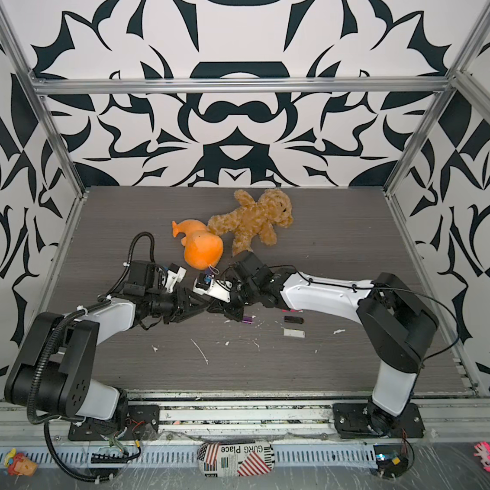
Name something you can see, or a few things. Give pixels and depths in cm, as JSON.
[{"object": "brown teddy bear", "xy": [261, 216], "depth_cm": 106.1}, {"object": "white paper tag", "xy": [301, 333], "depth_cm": 88.5}, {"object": "orange plush fish toy", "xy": [204, 248], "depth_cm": 96.2}]
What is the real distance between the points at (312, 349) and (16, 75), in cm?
109.0
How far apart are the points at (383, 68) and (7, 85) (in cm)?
103.6
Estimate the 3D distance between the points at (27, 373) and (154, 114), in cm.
80.7
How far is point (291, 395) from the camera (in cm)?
81.3
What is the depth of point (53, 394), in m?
0.43
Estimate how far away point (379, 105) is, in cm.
101.1
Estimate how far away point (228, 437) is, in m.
0.74
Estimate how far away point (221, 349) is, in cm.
86.5
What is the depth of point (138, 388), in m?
0.81
